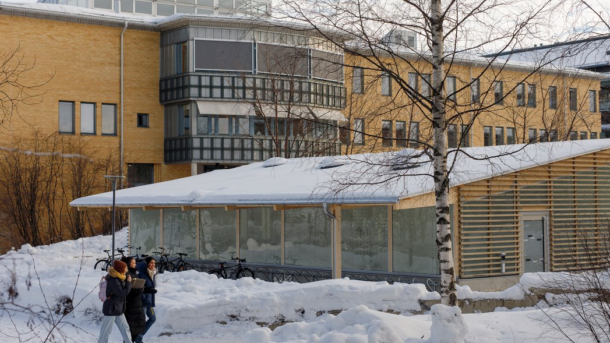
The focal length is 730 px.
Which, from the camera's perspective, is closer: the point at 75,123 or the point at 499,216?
the point at 499,216

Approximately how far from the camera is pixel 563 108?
16946mm

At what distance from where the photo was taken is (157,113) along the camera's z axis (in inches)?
1607

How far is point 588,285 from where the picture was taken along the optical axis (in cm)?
884

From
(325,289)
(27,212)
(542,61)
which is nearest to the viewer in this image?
(542,61)

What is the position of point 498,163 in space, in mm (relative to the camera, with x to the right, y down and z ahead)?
(4802, -203, 18022)

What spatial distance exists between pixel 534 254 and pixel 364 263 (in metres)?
4.79

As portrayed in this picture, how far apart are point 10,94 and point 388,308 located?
27247 mm

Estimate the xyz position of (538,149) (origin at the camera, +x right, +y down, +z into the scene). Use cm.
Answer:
(632, -60, 1965)

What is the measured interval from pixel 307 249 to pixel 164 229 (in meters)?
6.73

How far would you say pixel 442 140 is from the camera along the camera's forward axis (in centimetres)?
1055

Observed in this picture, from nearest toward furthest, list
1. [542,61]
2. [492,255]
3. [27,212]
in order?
[542,61] → [492,255] → [27,212]

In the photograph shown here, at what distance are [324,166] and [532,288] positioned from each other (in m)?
8.09

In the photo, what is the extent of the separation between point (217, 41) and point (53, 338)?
34.7 meters

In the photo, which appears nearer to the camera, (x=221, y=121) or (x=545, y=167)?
(x=545, y=167)

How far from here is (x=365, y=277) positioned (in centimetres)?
1943

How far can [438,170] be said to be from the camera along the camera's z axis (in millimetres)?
10580

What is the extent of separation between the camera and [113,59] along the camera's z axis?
3940 cm

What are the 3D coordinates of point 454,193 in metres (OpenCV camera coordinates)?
(3.68, 0.55, 17.93)

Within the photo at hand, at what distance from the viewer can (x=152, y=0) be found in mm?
60120

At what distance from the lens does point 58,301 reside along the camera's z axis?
17.2m

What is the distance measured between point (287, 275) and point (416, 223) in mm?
4227
